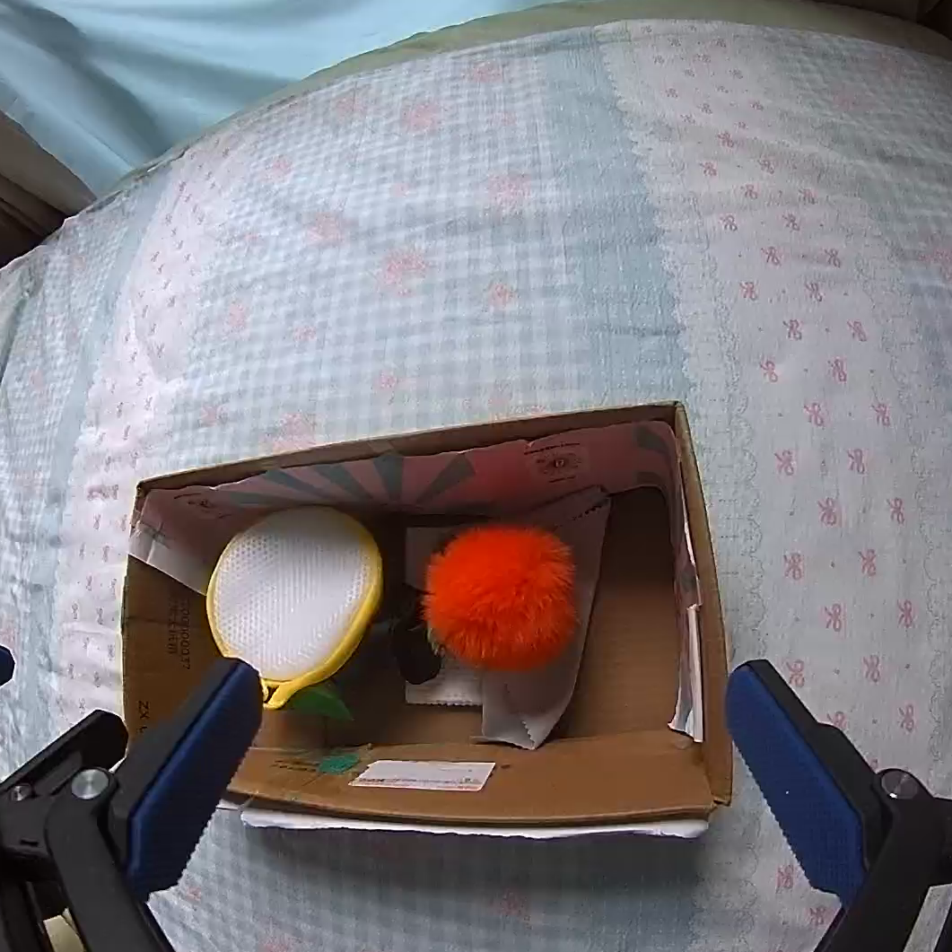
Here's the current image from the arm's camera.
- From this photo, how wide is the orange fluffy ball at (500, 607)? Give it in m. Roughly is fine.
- 0.07 m or so.
